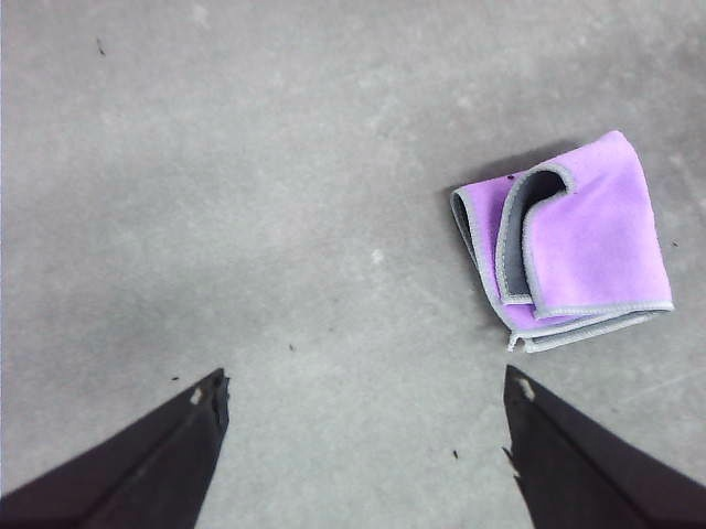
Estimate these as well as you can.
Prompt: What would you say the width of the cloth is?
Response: approx. 0.128 m

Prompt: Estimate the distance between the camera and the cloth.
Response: approx. 0.351 m

